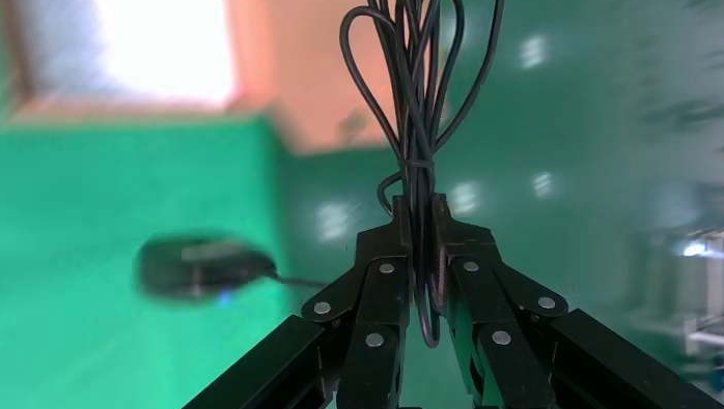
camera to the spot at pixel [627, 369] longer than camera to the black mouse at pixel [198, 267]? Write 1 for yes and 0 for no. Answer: 0
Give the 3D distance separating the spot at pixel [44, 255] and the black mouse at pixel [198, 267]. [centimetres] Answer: 11.3 centimetres
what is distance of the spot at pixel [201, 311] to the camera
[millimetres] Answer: 416 millimetres
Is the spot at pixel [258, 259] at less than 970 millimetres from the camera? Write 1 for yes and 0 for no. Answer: 1
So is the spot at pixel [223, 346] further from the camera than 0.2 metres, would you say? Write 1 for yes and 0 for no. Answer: 1
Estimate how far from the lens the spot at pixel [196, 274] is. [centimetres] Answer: 41.0 centimetres
